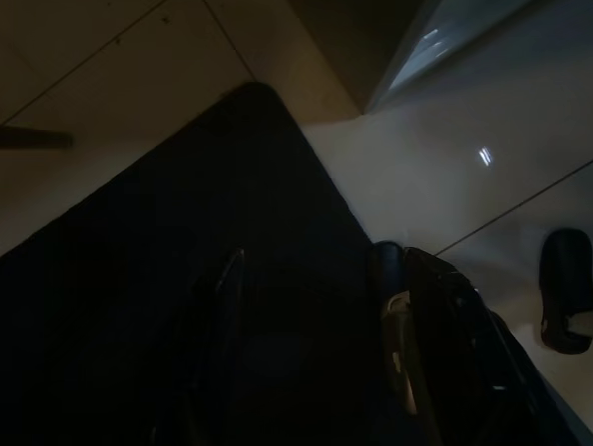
From the camera, how far is the point at [323, 241] (millimetres)? Number only.
641
Does the gap between the lens and the point at [418, 194] exceed 300 mm? Return a boolean.
True
Depth reading at the point at [173, 2] (millimetres)? Number only.
630
What's the distance to the point at [346, 135] from the camera position (millimetres)? Number only.
622
Estimate the camera's range to the point at [306, 197]. Answer in millimetres. Number only.
633
Depth to the point at [435, 148], please. Answer in millimetres. Number only.
609
Give me the range from the camera to the point at [389, 145]. Answer in millimetres. Number only.
617
